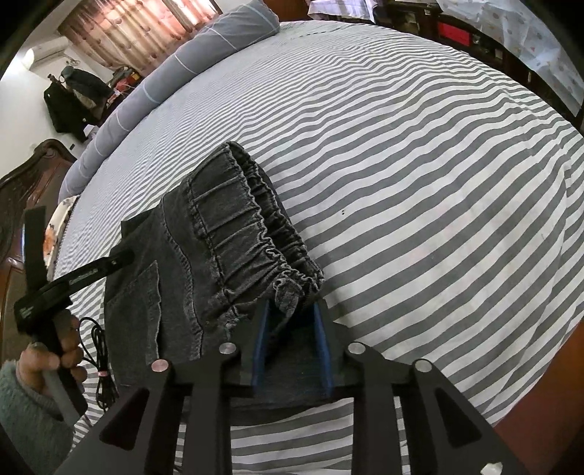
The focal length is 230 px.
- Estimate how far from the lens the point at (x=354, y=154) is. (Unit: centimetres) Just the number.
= 17.8
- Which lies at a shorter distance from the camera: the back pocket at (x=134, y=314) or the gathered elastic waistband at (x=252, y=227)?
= gathered elastic waistband
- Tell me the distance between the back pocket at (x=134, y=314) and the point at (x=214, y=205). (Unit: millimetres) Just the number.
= 137
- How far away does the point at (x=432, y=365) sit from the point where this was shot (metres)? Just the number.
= 0.062
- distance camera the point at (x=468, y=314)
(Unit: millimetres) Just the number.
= 105
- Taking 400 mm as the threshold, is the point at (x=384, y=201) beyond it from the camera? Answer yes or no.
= no
